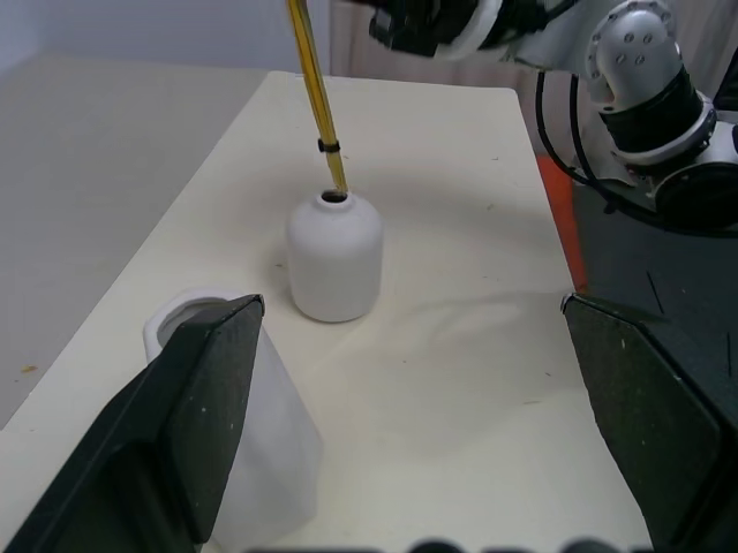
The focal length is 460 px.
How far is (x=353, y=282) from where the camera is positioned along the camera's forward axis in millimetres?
316

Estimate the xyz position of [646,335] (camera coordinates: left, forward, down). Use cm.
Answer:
(-4.5, 7.4, 1.0)

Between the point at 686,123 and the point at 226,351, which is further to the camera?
the point at 686,123

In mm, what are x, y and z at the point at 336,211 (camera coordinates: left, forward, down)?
(23, 294, -43)

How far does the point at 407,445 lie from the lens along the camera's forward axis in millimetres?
273

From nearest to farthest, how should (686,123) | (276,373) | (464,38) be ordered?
(276,373) → (464,38) → (686,123)

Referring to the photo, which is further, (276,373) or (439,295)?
(439,295)

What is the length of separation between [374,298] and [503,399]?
4.65 inches

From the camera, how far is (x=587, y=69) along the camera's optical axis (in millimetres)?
286

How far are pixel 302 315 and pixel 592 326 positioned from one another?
276 millimetres

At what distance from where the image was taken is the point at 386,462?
10.41 inches

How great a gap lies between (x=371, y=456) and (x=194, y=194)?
13.00 inches

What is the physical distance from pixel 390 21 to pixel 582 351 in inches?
7.91

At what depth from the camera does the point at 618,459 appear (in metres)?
0.081

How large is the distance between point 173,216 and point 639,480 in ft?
1.452

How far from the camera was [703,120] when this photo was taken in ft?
0.958

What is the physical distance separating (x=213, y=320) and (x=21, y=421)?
11.31 inches

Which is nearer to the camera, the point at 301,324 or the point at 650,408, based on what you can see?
the point at 650,408

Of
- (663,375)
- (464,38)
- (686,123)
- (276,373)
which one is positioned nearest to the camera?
(663,375)

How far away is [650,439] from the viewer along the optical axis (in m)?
0.072

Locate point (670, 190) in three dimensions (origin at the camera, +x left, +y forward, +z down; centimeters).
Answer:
(-20.8, 31.2, -6.1)

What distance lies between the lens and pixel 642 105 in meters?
0.289

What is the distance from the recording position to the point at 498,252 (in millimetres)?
405
